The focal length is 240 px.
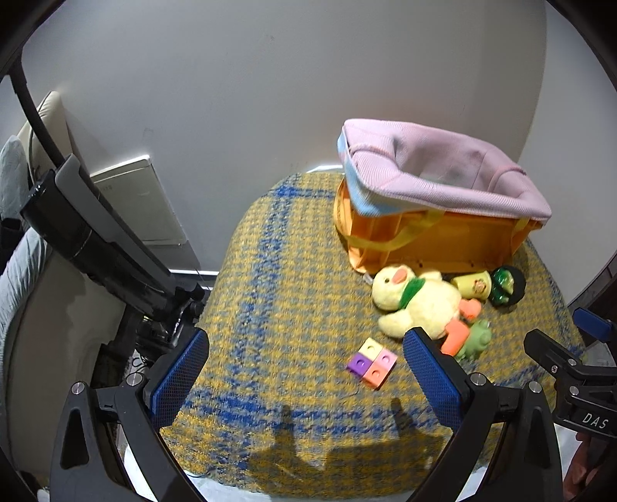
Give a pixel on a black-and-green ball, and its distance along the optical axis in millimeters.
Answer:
(506, 286), 229 millimeters

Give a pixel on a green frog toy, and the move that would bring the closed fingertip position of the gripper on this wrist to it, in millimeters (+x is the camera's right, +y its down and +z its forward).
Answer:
[476,340], offset (199, 56, 80)

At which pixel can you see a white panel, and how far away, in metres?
(135, 200), 0.558 metres

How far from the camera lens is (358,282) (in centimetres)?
30.9

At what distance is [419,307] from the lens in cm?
22.7

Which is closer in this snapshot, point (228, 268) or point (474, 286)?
point (474, 286)

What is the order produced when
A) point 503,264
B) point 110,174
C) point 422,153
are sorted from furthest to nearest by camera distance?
1. point 110,174
2. point 422,153
3. point 503,264

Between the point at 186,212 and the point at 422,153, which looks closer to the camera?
the point at 422,153

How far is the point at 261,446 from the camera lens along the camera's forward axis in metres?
0.19

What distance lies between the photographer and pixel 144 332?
66.3 cm

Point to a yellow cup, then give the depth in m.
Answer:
(472, 285), 0.252 m

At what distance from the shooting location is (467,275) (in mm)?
288

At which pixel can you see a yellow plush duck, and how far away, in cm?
[416,297], 23.3 cm

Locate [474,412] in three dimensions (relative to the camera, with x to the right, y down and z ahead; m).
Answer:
(0.052, 0.046, 0.047)

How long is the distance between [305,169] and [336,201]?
16.0cm

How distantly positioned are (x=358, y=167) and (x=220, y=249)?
61.0cm

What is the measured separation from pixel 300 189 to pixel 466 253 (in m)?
0.32

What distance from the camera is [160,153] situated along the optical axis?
458mm

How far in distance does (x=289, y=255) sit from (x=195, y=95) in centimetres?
38.7

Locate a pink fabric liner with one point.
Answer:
(443, 181)

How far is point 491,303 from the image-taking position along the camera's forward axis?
26.2 centimetres

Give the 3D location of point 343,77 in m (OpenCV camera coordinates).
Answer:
(0.069, -0.328, 0.324)

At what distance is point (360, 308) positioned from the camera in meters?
0.28
